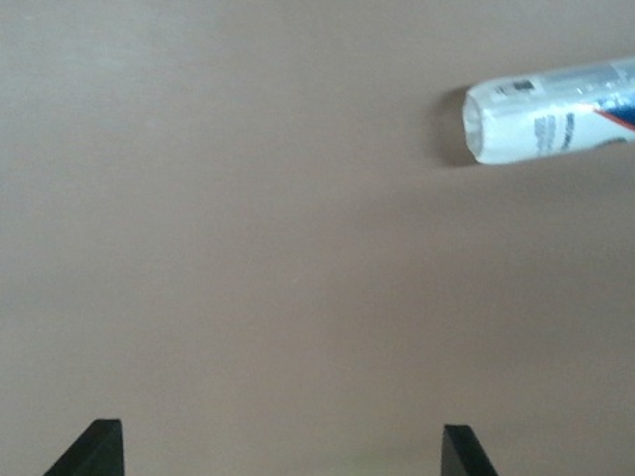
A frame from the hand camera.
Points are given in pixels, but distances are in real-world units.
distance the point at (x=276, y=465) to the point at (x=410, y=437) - 0.167 m
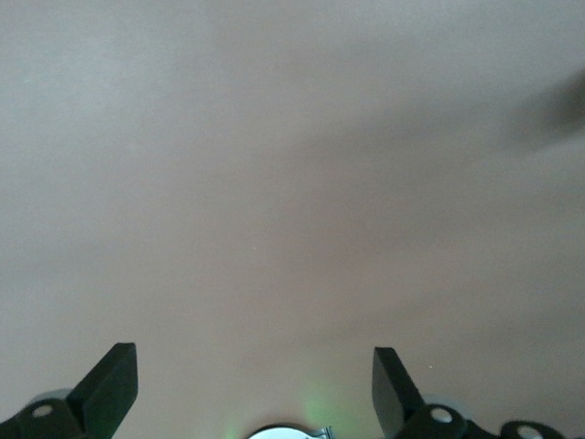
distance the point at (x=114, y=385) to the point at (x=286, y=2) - 0.464 m
